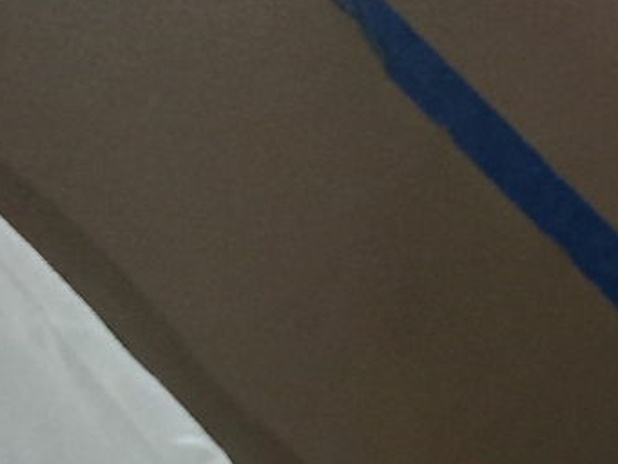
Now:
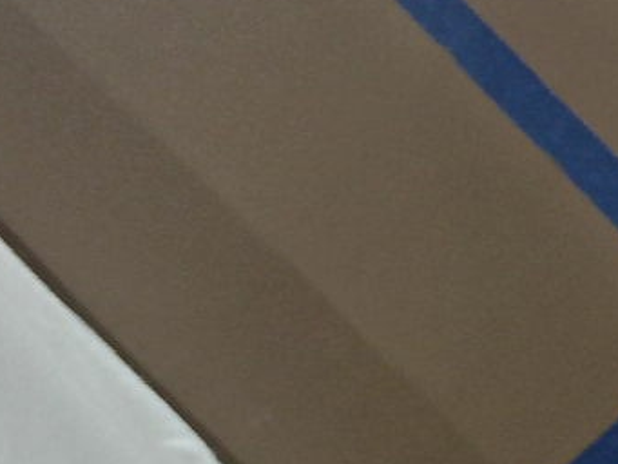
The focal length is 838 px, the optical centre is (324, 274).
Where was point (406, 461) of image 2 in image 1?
out of view
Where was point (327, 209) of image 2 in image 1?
[313, 298]
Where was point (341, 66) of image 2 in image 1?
[329, 144]
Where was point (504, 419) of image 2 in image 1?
out of view
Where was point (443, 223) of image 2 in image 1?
[440, 315]
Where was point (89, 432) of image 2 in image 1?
out of view
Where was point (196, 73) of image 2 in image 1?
[173, 151]
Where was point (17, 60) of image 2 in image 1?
out of view
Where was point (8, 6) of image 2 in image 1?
out of view
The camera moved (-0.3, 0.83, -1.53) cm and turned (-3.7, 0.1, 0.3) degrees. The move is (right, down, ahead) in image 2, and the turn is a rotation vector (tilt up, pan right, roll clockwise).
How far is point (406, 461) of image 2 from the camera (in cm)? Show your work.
In image 1: out of view, so can't triangulate
Depth by eye ≈ 18.0 cm
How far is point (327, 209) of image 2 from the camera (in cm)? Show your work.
In image 1: (313, 298)
Lens distortion: small
Without the rotation = (313, 298) rotated by (3.7, -0.1, -0.3) degrees = (312, 244)
Shift in y = 244 - 209 = 35 px
Pixels from centre = 244 - 274 = -30 px
Depth = (focal length * move down - pixels from centre * move ahead) / shift = (838 * 0.83 - (-30) * (-1.53)) / 35 = (695.54 - 45.9) / 35 = 649.64 / 35 = 18.6 cm
